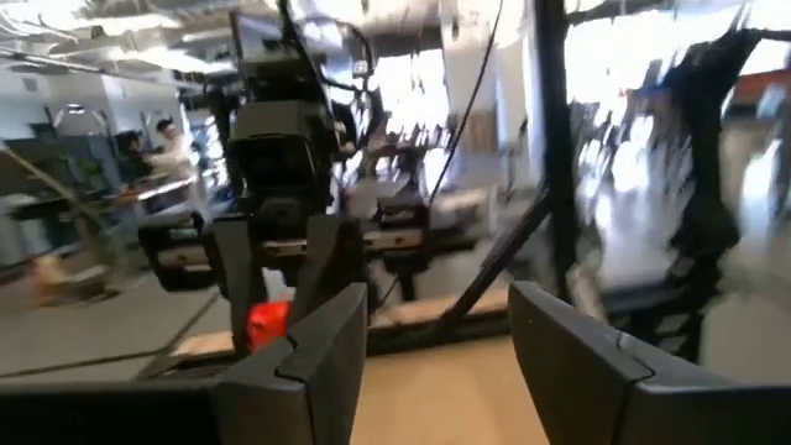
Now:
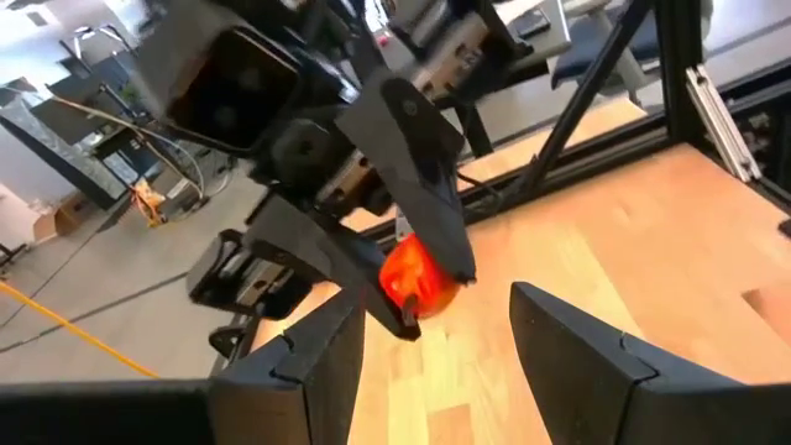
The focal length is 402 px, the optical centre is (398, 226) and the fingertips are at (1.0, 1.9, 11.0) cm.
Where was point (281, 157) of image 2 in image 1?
[268, 205]
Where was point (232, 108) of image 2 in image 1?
[269, 163]
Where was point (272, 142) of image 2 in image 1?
[265, 195]
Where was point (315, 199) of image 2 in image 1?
[261, 243]
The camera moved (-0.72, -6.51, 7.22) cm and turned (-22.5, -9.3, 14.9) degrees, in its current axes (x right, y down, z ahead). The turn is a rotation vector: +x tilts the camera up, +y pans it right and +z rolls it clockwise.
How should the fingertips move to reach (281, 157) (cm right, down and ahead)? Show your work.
Match in image 1: (268, 205)
Lens distortion: small
Corrected for the turn = (268, 205) rotated by (22.5, 9.3, -14.9) degrees = (307, 70)
Shift in y = 70 - 157 = -87 px
Pixels from centre = 70 - 226 = -156 px
Depth = (focal length * move down - pixels from centre * move ahead) / shift = (402 * (-6.51) - (-156) * 7.22) / (-87) = (-2617.02 - (-1126.32)) / (-87) = -1490.7 / (-87) = 17.1 cm
Right of the camera = (x - centre x) * depth / focal length = (281 - 398) * 17.1 / 402 = -5.0 cm
Down from the camera = (y - centre y) * depth / focal length = (157 - 226) * 17.1 / 402 = -2.9 cm
Offset = (right, down, depth) - fingertips = (-5.0, -2.9, 17.1) - (1.0, 1.9, 11.0) = (-6.0, -4.8, 6.1) cm
If I closed now, would that point be between the fingertips? no
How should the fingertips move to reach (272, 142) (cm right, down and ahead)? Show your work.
Match in image 1: (265, 195)
Lens distortion: small
Corrected for the turn = (265, 195) rotated by (22.5, 9.3, -14.9) degrees = (300, 60)
Shift in y = 60 - 142 = -82 px
Pixels from centre = 60 - 226 = -166 px
Depth = (focal length * move down - pixels from centre * move ahead) / shift = (402 * (-6.51) - (-166) * 7.22) / (-82) = (-2617.02 - (-1198.52)) / (-82) = -1418.5 / (-82) = 17.3 cm
Right of the camera = (x - centre x) * depth / focal length = (272 - 398) * 17.3 / 402 = -5.4 cm
Down from the camera = (y - centre y) * depth / focal length = (142 - 226) * 17.3 / 402 = -3.6 cm
Offset = (right, down, depth) - fingertips = (-5.4, -3.6, 17.3) - (1.0, 1.9, 11.0) = (-6.4, -5.5, 6.3) cm
If I closed now, would that point be between the fingertips? no
